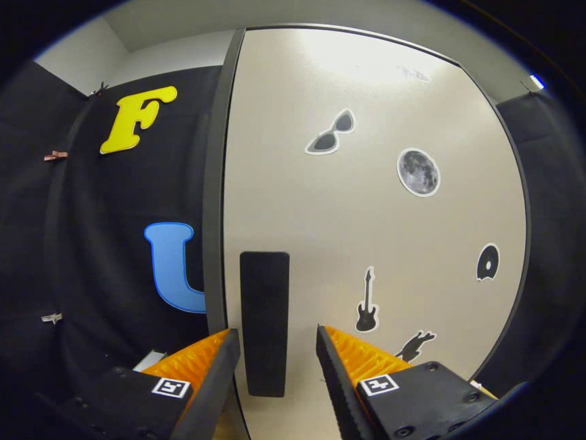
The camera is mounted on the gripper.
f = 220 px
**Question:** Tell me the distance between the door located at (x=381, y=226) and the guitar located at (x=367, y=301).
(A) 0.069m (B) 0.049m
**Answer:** A

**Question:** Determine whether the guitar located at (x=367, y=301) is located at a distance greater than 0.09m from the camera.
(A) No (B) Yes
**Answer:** B

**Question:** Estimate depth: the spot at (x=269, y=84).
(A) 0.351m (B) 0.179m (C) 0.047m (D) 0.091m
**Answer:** B

